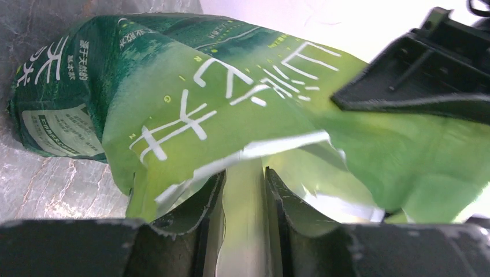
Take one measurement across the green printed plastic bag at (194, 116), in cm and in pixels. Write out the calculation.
True size: about 31.0 cm
Edges: (12, 116), (448, 118)
Size in pixels = sqrt((448 - 12)^2 + (118 - 116)^2) = 436 px
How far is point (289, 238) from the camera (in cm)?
6.0
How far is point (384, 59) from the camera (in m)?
0.182
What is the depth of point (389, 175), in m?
0.144
